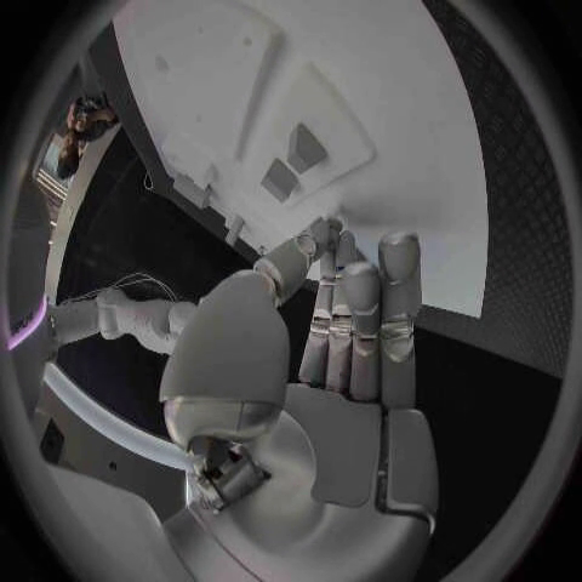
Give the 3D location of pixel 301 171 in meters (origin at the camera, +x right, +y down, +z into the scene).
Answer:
(0.005, -0.052, 0.080)

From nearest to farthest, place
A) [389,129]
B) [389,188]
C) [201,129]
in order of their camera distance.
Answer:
1. [389,129]
2. [389,188]
3. [201,129]

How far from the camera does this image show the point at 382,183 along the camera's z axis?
84 mm

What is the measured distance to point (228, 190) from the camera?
20.5cm

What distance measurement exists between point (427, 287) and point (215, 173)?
0.274 m

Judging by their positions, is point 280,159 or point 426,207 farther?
point 280,159

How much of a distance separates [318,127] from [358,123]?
2.1 centimetres

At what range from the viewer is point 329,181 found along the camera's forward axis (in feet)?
0.320

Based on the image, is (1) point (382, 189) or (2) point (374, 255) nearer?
(1) point (382, 189)

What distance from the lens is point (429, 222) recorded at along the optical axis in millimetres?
81

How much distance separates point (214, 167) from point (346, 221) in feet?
0.545

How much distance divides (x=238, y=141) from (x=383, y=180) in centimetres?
10.8

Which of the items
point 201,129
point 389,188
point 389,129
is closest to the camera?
point 389,129

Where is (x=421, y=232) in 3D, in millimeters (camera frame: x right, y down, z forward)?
(91, -33, 92)

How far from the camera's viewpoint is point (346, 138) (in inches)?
2.61

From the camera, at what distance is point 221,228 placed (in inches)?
18.15

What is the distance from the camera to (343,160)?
7.8 cm

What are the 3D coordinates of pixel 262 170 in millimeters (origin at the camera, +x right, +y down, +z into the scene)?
(-27, -87, 131)

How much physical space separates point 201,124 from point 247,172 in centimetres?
6.1

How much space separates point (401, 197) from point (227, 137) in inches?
5.30

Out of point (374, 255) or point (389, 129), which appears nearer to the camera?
point (389, 129)

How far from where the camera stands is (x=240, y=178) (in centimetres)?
16.4

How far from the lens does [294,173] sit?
10.8 centimetres
